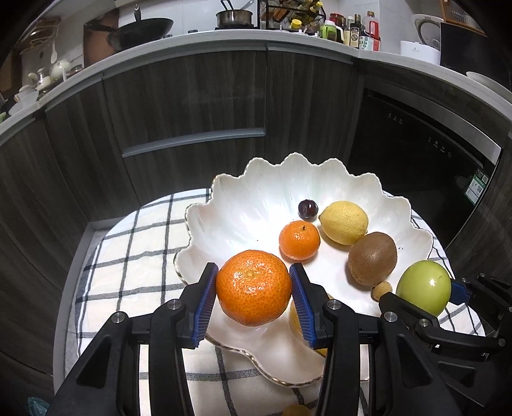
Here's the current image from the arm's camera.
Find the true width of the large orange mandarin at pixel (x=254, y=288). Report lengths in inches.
Around 1.7 in, I'd say.

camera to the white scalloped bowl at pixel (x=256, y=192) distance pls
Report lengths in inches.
Roughly 10.6 in.

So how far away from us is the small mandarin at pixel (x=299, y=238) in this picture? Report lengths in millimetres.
It's 208 mm away.

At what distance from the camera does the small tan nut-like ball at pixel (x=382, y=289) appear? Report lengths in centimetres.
Close to 17.1 cm.

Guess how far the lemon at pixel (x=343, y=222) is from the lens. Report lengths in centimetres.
Roughly 21.1 cm.

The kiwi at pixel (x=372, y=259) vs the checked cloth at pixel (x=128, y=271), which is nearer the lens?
That's the kiwi.

